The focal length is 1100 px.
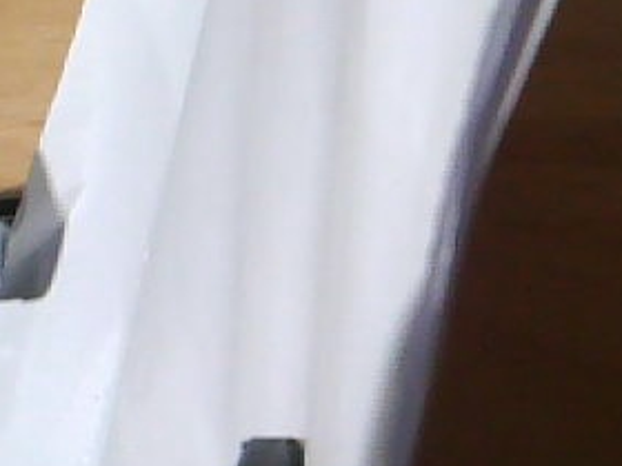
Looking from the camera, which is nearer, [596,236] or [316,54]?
[316,54]

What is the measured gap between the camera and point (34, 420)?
0.805ft

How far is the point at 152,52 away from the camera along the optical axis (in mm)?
254

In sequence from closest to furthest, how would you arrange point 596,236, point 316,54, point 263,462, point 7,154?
point 263,462 < point 316,54 < point 596,236 < point 7,154

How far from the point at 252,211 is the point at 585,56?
0.08 meters

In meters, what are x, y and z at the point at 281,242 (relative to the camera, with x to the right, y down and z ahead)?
(-0.005, 0.002, 0.168)

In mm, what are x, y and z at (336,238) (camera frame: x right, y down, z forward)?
(3, 1, 132)

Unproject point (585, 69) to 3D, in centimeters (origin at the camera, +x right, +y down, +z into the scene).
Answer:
(5.5, -3.3, 21.9)

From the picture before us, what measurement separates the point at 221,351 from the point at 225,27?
71 millimetres

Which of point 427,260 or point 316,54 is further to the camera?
point 316,54

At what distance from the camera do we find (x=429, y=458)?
0.21 metres

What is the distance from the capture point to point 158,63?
0.826ft

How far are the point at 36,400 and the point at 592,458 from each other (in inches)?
4.87

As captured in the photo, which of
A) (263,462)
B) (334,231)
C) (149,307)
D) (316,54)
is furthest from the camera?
(149,307)

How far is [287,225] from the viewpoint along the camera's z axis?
165mm

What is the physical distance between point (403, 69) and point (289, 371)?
0.173 feet

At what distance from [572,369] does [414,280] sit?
0.332 feet

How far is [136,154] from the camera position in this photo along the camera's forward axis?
0.25m

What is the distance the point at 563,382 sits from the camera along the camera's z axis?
0.658 ft

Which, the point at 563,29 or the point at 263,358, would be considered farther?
the point at 563,29

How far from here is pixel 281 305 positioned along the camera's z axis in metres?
0.16

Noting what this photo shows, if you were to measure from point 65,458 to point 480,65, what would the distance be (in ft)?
0.55

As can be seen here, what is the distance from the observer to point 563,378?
7.91 inches
